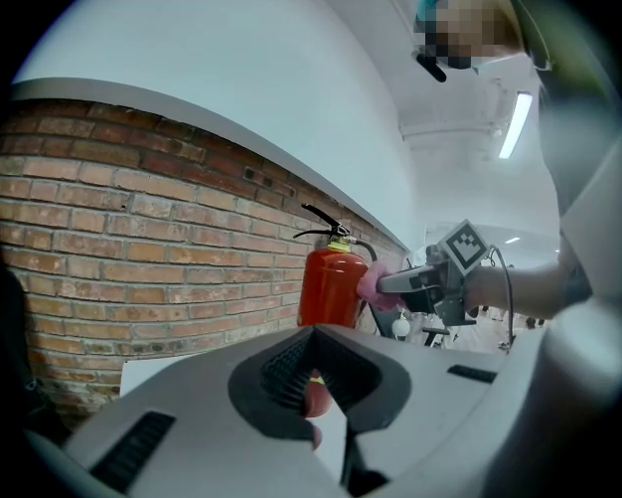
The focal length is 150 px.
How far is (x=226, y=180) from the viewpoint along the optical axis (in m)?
0.41

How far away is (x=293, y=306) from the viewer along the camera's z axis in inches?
27.32

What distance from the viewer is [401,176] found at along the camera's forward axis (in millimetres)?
1424

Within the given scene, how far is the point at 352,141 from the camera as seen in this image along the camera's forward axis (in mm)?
635

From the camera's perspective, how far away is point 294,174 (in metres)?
0.60

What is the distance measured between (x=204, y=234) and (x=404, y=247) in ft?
7.92

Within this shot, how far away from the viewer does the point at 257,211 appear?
51.2 cm

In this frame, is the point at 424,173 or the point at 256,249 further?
the point at 424,173

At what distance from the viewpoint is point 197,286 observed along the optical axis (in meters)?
0.39

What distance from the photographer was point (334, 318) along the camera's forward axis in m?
0.27

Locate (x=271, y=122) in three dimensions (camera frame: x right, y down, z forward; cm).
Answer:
(-11.1, -35.4, 34.3)

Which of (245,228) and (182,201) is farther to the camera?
(245,228)

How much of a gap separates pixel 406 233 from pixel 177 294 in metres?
2.28

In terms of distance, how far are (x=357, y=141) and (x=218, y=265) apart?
0.85m

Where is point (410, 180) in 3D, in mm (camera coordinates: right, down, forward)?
(1453, -1010, 1843)

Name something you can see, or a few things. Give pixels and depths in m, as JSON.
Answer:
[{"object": "extinguisher", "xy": [331, 284], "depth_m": 0.268}, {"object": "cloth", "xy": [380, 284], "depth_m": 0.237}]

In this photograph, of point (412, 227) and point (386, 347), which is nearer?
point (386, 347)

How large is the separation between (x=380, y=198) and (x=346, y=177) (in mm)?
460
